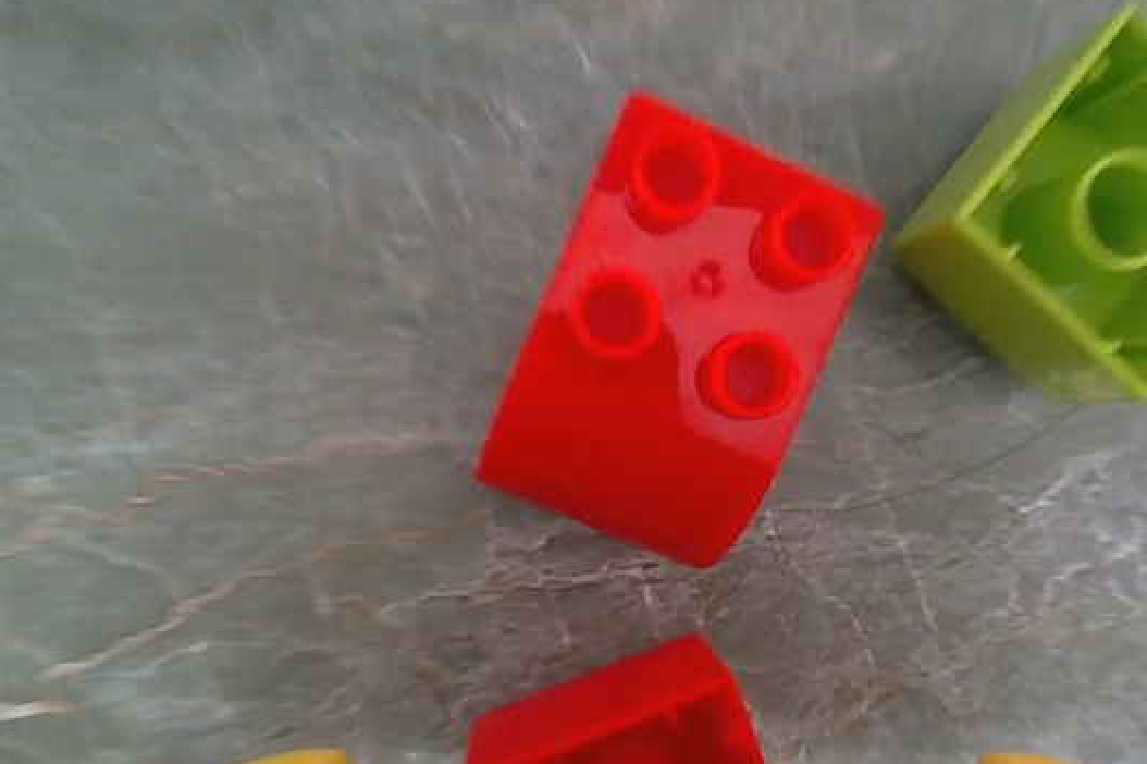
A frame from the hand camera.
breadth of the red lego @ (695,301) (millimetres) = 31
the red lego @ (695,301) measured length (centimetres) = 4.6
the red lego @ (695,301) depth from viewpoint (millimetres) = 94
